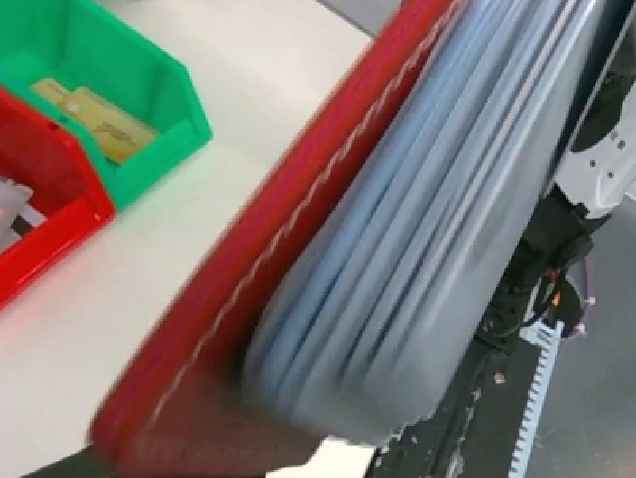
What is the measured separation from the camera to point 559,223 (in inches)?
22.88

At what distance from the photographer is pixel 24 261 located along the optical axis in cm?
50.5

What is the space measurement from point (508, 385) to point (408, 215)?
0.590 m

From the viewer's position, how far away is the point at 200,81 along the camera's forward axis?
71.1 cm

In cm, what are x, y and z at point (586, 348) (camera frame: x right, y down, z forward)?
(28.0, 11.5, 67.9)

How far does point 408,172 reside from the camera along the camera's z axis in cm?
6.8

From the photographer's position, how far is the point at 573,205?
1.868 ft

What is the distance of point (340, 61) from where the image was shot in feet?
2.658

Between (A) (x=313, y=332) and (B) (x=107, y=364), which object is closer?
(A) (x=313, y=332)

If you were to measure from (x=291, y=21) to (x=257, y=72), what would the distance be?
106 mm

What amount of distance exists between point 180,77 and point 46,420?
0.284m

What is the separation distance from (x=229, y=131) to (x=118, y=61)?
11.0 centimetres

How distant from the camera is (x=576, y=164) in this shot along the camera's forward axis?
551 millimetres

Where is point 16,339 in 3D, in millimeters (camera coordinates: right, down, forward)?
(-198, 69, 512)

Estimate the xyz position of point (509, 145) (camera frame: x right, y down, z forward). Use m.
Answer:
(0.020, -0.010, 0.071)

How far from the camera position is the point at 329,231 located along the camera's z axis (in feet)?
0.221

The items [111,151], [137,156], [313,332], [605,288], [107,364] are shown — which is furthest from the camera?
[605,288]

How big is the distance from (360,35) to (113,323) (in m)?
0.479

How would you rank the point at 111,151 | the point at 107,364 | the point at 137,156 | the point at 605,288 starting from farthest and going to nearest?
1. the point at 605,288
2. the point at 111,151
3. the point at 137,156
4. the point at 107,364

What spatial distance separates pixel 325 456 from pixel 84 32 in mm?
397

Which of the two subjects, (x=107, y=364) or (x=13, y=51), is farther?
(x=13, y=51)

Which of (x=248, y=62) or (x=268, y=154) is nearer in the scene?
(x=268, y=154)

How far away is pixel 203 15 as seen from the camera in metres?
0.771
